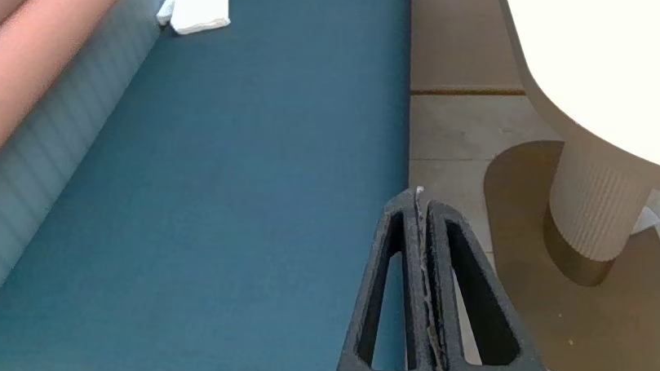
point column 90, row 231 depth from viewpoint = 69.2 cm.
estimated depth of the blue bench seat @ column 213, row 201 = 71.5 cm.
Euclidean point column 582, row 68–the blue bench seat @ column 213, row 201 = 47.7 cm.
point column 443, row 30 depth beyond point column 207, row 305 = 96.2 cm.
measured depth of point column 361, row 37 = 101.1 cm.
